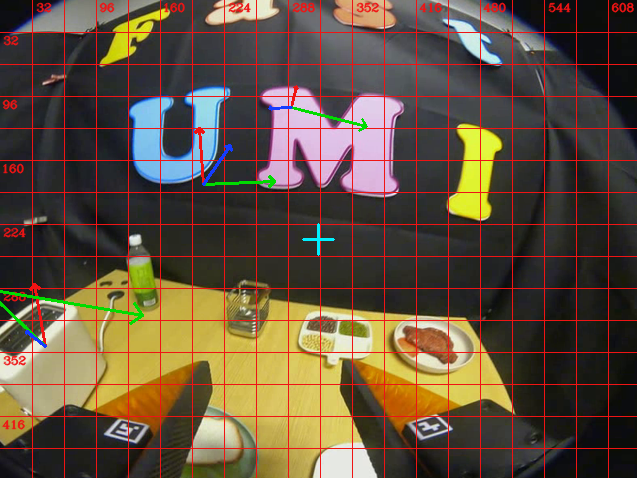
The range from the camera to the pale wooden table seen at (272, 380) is 41.2 cm.
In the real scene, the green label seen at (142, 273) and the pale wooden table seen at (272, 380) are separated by 41.9 cm, point to point.
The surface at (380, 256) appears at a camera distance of 72.6 cm.
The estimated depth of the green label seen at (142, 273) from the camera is 53.2 cm.
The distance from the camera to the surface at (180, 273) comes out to 76.4 cm.
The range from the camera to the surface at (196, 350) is 45.7 cm.
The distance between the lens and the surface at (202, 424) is 26.2 cm.
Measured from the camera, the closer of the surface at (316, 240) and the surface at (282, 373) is the surface at (282, 373).
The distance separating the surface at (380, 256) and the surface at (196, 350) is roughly 53.9 cm.
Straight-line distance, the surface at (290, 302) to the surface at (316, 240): 21.3 cm.
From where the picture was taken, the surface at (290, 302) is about 71.9 cm away.
